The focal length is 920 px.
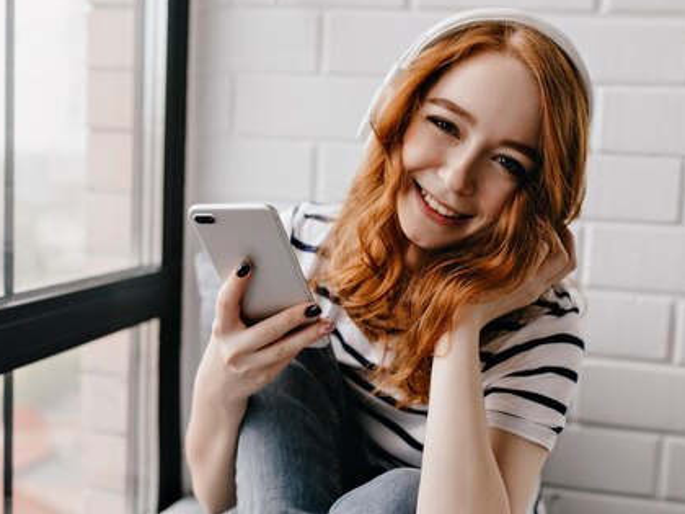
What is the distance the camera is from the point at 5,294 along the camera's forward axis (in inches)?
46.3

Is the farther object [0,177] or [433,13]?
[433,13]

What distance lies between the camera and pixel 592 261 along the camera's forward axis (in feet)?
4.78

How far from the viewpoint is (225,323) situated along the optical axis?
1.04m

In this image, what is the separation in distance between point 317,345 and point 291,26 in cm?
65

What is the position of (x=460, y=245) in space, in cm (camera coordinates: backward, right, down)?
(-109, 14, -1)

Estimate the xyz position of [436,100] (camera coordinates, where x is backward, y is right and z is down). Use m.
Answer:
(-1.03, 0.10, -0.17)

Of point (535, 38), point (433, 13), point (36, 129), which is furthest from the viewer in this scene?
point (433, 13)

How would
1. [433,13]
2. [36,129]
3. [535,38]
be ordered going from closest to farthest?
[535,38]
[36,129]
[433,13]

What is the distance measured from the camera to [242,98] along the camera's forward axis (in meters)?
1.58

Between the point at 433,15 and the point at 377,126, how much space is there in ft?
1.56

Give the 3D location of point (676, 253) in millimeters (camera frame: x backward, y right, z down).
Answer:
(-1427, 518, -5)

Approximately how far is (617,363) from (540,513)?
352 millimetres

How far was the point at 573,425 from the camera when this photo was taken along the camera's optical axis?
150cm

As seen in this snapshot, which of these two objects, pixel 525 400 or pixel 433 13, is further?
pixel 433 13

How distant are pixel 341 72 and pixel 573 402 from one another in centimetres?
66

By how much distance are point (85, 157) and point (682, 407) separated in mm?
1002

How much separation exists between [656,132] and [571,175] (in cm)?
47

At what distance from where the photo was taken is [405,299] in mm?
1113

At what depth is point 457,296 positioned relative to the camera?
1018 millimetres

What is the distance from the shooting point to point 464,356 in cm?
100

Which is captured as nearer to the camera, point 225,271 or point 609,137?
point 225,271

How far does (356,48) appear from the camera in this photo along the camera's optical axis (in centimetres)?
152
